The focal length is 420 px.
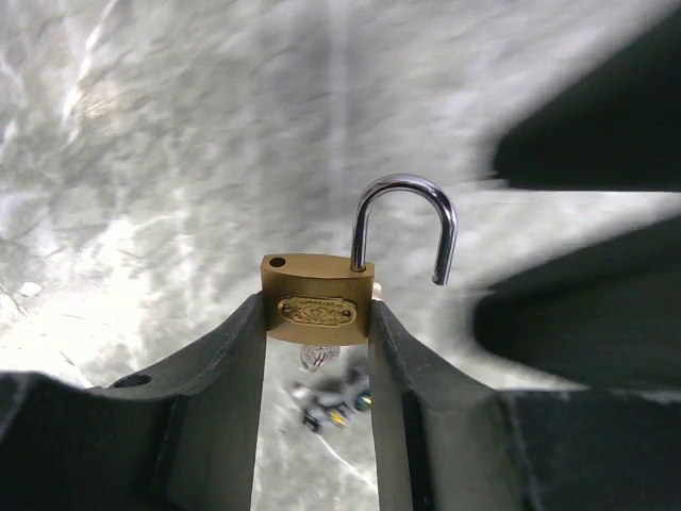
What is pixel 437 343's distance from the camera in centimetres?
26.1

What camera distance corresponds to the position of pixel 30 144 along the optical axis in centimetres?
16.1

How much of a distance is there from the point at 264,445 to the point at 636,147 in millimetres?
233

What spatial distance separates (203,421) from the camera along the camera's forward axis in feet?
0.226

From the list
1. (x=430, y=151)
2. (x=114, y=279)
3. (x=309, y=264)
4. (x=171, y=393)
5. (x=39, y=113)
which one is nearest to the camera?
(x=171, y=393)

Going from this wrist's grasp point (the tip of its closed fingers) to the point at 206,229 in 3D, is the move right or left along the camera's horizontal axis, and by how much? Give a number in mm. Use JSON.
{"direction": "left", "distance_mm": 56}

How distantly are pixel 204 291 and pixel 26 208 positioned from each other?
0.080 m

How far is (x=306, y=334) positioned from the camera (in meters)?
0.144

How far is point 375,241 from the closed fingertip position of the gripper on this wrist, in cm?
8.3

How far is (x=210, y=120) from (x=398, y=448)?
15.7 cm

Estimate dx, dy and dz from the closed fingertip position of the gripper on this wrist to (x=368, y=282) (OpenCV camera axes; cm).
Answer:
(1.5, -1.0, -1.5)

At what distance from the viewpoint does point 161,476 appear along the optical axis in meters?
0.059

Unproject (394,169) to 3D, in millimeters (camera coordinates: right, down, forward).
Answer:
(28, -45, 213)

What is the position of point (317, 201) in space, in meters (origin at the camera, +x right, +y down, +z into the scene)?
(-0.011, -0.028, 0.206)

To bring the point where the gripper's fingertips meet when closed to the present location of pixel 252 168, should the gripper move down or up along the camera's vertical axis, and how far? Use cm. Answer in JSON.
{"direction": "up", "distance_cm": 5.9}

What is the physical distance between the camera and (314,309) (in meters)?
0.139

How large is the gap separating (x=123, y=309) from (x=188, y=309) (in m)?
0.029

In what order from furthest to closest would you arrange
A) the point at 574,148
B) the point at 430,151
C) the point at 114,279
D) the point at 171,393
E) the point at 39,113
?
the point at 430,151 > the point at 114,279 > the point at 39,113 > the point at 574,148 > the point at 171,393

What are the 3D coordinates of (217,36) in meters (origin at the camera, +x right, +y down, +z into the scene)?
(-0.050, -0.091, 0.169)

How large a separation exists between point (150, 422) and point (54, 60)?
165mm

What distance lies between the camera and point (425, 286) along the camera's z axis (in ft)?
0.799

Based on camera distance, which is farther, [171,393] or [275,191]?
[275,191]

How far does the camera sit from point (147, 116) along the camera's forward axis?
0.171m

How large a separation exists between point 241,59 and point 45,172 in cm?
9.2

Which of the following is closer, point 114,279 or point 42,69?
point 42,69

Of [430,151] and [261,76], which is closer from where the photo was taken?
[261,76]

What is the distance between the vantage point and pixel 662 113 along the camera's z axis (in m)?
0.085
